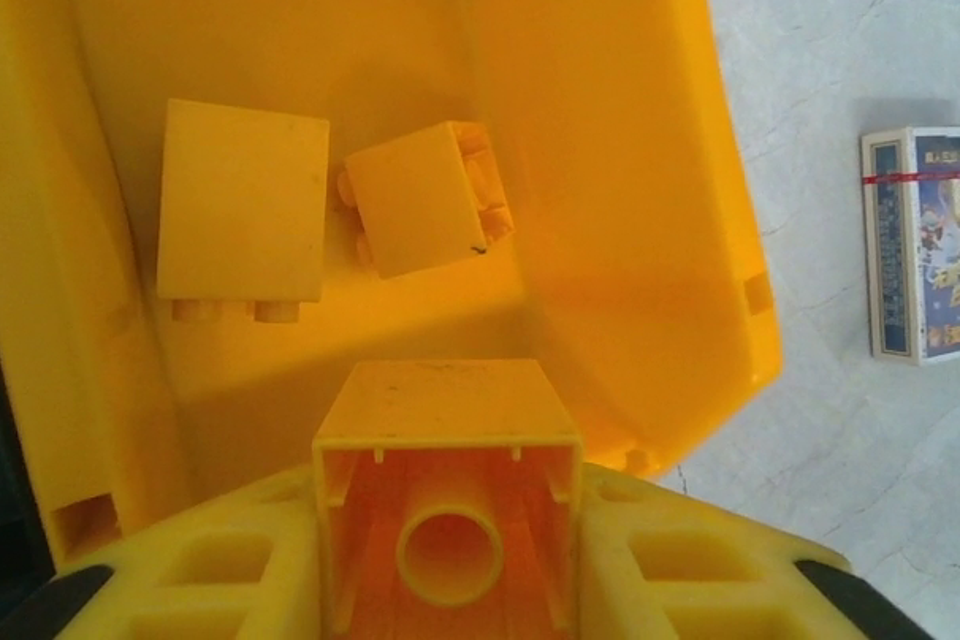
### How much do I need to move up or down, in my own frame, to center the gripper on the yellow square brick near (243, 187)?
A) down: 3.2 cm
B) up: 3.2 cm
B

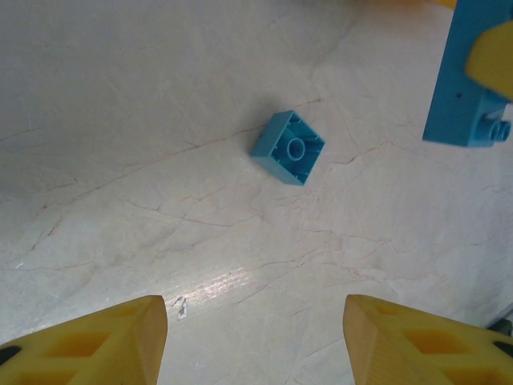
### How much do I need to move up or down, in my own frame, to center the gripper on the blue lego near (287, 148)?
Up: 1.7 cm.

